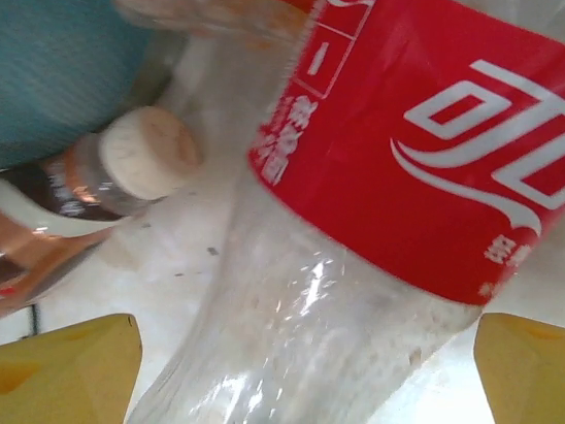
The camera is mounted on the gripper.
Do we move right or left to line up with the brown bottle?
left

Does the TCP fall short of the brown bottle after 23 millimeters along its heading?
yes

